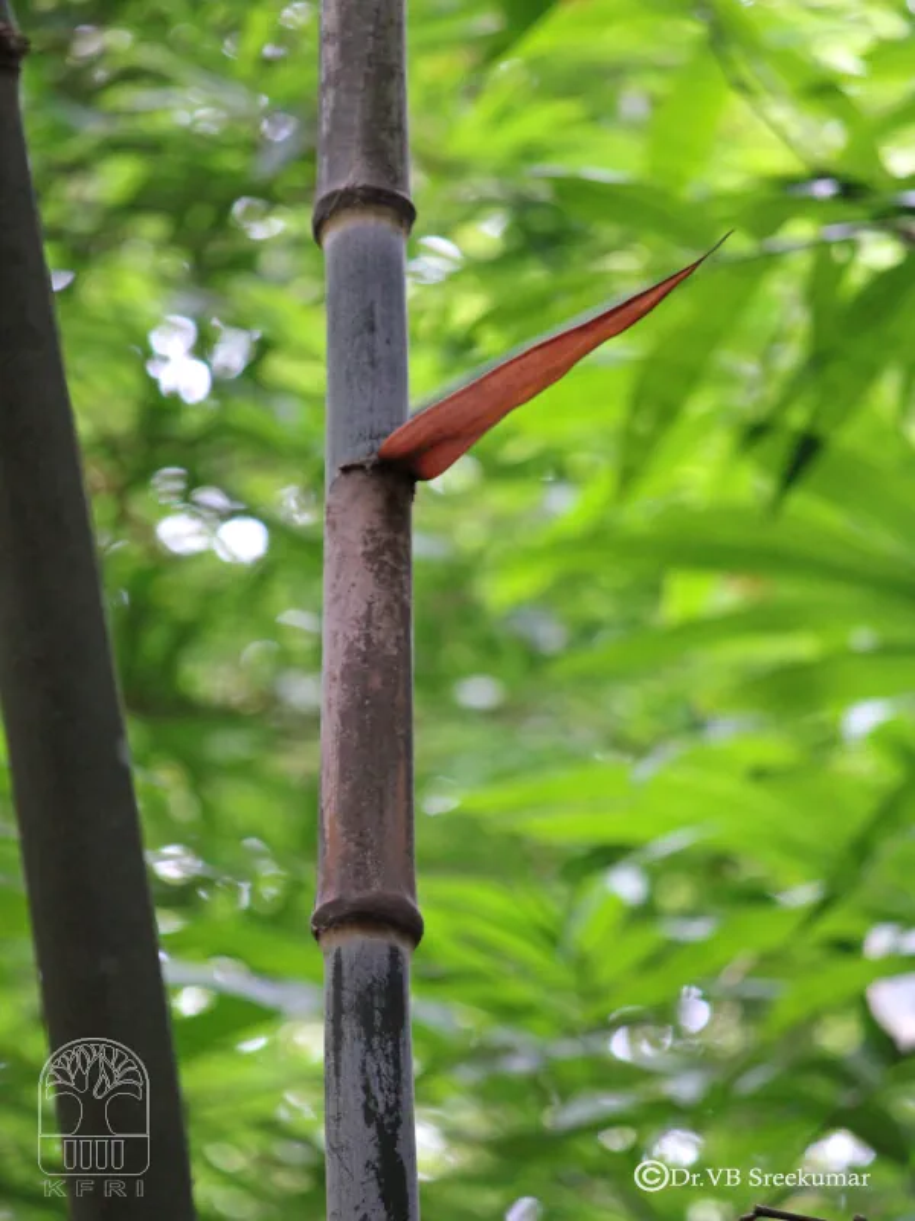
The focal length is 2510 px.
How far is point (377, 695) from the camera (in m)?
0.880
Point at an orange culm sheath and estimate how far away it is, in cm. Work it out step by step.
Pixel: (513, 385)
Edges: (385, 461), (723, 238)
Size in the image = sqrt((723 - 385)^2 + (461 - 238)^2) = 405 px
True size: about 14.0 cm
Distance = focal length * true size / size in the image = 2510 * 14.0 / 405 = 86.8 cm
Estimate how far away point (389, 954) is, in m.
0.866
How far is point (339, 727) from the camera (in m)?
0.878
